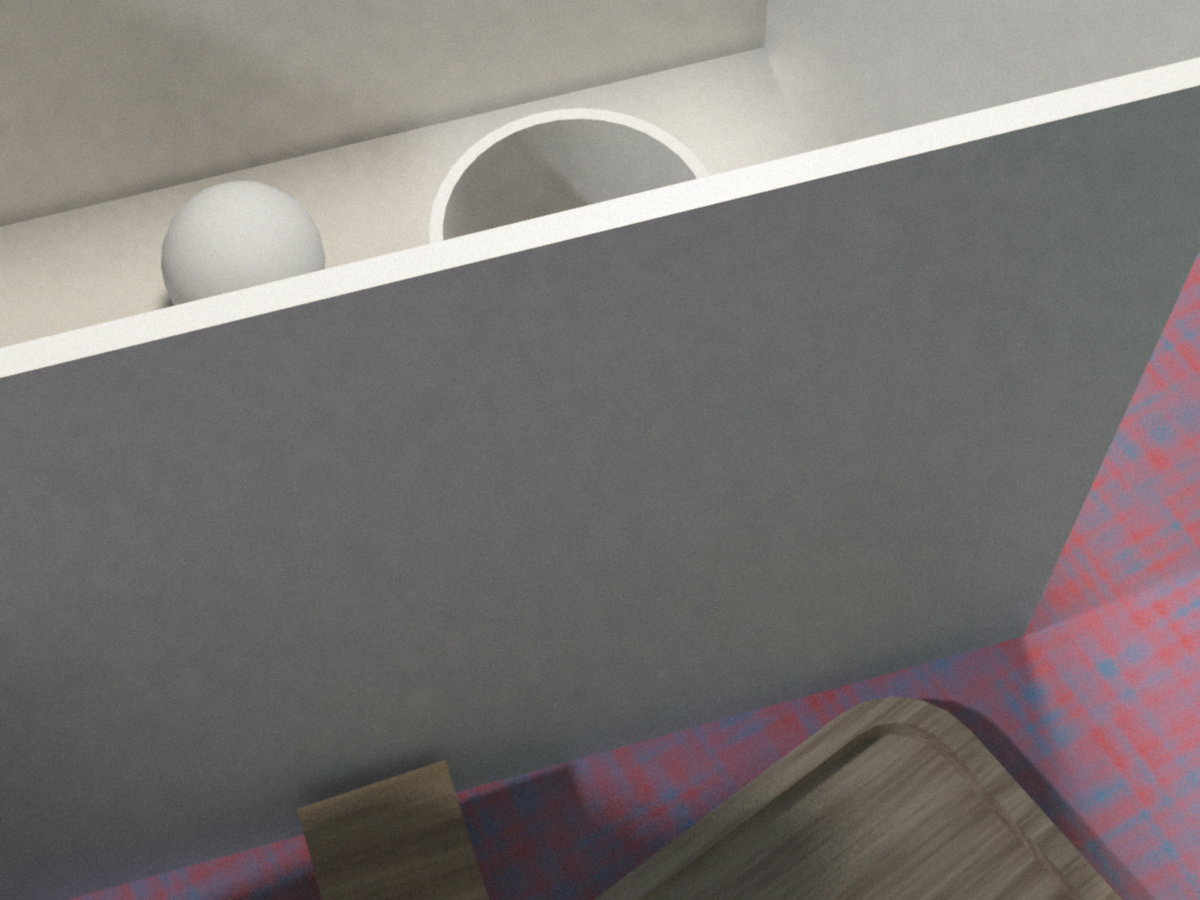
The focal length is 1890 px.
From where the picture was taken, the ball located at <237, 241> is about forty-eight centimetres away.
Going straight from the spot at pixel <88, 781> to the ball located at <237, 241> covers fifteen centimetres.
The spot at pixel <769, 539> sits thirty-eight centimetres from the camera.
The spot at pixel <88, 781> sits thirty-nine centimetres from the camera.
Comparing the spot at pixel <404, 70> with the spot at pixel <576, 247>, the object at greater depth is the spot at pixel <404, 70>.
